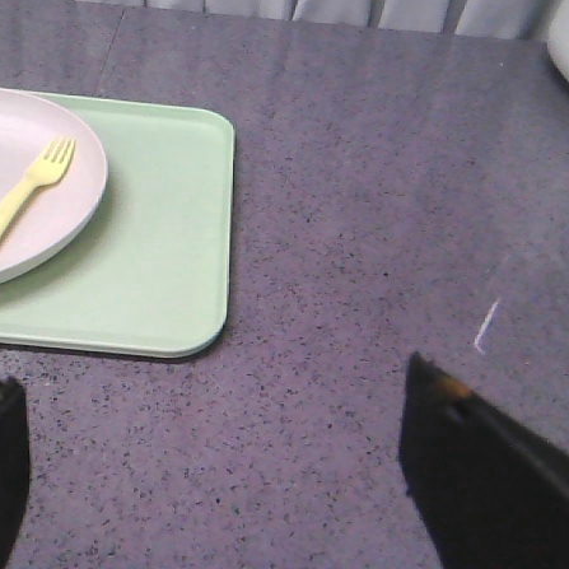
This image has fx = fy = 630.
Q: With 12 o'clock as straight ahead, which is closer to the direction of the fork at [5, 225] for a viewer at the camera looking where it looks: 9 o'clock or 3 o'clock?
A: 9 o'clock
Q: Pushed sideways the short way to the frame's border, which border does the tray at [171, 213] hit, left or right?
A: left
